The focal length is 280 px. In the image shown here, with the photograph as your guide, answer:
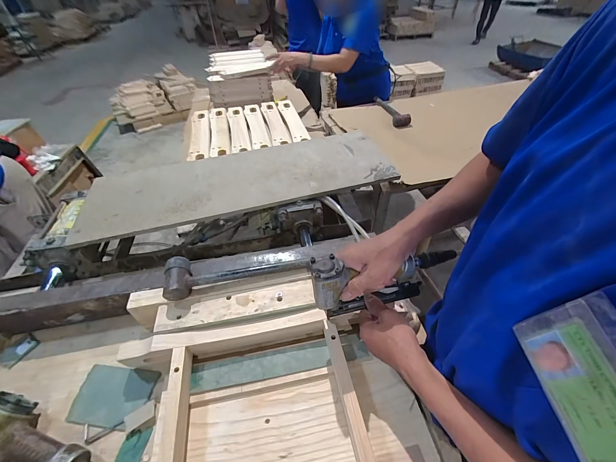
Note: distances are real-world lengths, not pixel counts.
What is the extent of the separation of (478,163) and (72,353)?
817 millimetres

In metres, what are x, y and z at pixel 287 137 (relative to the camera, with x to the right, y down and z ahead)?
(-0.076, -0.355, 1.043)

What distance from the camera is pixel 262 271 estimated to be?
56.2 centimetres

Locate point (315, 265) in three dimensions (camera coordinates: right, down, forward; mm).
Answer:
(11, 52, 419)

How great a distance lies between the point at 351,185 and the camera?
72.1cm

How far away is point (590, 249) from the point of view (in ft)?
0.617

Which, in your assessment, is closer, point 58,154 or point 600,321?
point 600,321

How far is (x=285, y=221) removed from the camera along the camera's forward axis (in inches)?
27.66

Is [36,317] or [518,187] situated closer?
[518,187]

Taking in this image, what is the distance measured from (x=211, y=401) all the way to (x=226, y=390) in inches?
1.10

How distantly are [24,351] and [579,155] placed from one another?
90.4 centimetres

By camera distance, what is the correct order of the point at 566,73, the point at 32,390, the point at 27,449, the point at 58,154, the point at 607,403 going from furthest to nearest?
the point at 58,154
the point at 32,390
the point at 27,449
the point at 566,73
the point at 607,403

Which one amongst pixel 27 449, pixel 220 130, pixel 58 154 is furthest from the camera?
pixel 58 154

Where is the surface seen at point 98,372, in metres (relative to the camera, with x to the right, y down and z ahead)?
(-0.401, 0.271, 0.527)

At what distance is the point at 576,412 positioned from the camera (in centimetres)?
19.7

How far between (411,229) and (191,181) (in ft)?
2.054

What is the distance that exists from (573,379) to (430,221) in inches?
9.36

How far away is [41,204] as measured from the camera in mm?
1204

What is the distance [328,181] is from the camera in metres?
0.740

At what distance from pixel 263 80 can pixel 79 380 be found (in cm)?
134.6

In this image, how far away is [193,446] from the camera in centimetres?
43.0

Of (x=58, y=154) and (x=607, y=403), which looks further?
(x=58, y=154)

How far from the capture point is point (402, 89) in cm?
230.0
